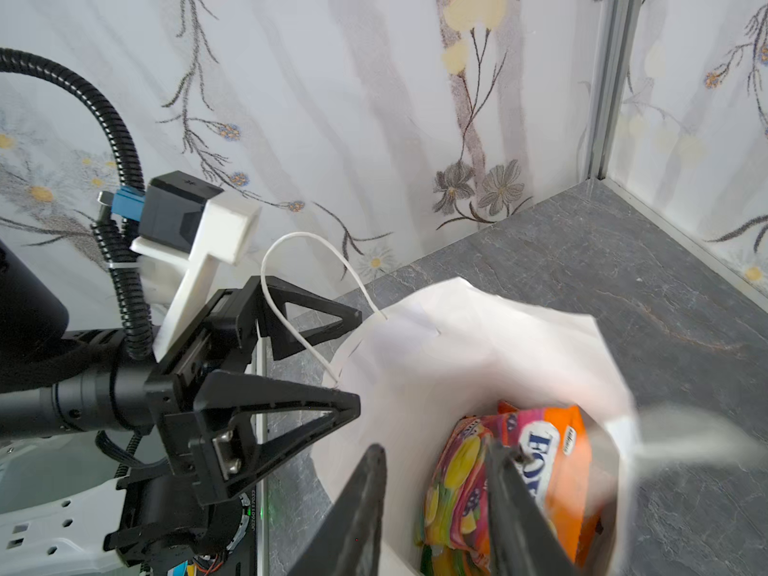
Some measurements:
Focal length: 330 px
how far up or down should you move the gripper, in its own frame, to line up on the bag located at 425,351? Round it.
down by 12 centimetres
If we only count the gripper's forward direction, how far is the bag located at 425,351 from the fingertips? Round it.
19 centimetres
